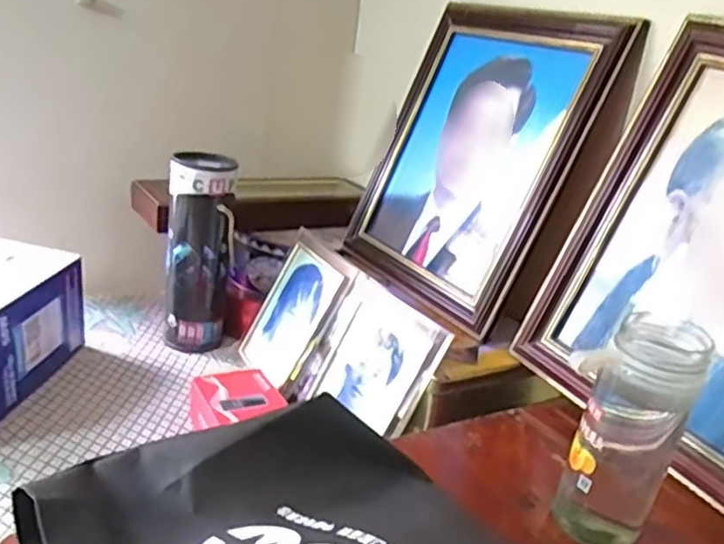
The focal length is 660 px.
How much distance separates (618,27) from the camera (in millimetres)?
755

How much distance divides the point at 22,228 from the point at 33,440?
59.9 cm

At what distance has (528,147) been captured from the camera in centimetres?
82.2

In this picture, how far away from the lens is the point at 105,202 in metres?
1.355

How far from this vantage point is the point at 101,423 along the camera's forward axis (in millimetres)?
800

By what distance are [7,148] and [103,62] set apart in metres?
0.239

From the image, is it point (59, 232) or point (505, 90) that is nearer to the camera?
point (505, 90)

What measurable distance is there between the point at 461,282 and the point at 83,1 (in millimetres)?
786

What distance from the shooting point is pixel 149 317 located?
1.078 metres

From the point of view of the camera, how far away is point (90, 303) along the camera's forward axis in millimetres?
1074

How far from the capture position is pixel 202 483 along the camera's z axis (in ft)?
1.437

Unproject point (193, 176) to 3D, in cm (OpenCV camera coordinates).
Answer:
(-23.1, -12.9, 91.0)

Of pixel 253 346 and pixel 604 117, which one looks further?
pixel 253 346

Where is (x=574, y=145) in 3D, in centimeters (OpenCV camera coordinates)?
(23.2, -13.7, 75.4)

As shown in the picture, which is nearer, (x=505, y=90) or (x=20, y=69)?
(x=505, y=90)

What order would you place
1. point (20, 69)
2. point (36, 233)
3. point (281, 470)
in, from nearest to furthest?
point (281, 470) → point (20, 69) → point (36, 233)

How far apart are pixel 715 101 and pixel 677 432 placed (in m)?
0.345

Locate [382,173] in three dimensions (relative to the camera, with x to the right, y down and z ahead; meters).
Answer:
(0.029, -0.145, 1.003)

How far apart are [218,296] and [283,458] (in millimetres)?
577

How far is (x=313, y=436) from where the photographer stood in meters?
0.461

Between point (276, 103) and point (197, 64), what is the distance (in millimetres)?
324

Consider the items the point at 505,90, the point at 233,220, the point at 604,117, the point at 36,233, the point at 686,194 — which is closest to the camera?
the point at 686,194

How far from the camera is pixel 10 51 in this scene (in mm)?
1062
